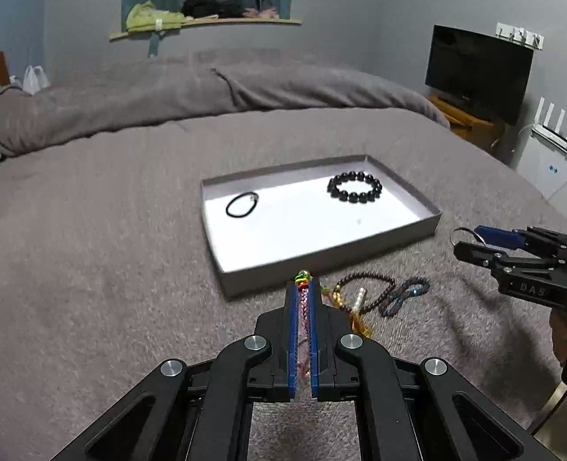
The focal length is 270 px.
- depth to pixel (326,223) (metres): 0.36
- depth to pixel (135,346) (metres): 0.21
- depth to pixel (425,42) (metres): 1.47
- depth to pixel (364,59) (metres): 2.23
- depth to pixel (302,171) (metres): 0.43
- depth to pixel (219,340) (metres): 0.23
